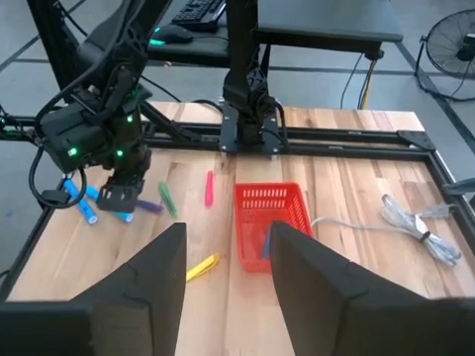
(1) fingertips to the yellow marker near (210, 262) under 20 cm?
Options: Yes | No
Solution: No
